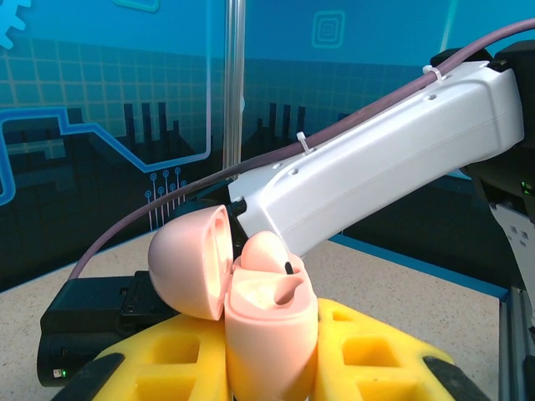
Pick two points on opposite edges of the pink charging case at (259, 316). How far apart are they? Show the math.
True span ≈ 4.5 cm
Edge pixels: (183, 215), (312, 386)
Apparent span = √((312 - 183)² + (386 - 215)²) = 214 px
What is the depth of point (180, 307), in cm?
6.7
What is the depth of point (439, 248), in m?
0.714
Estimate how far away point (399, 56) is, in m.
0.661
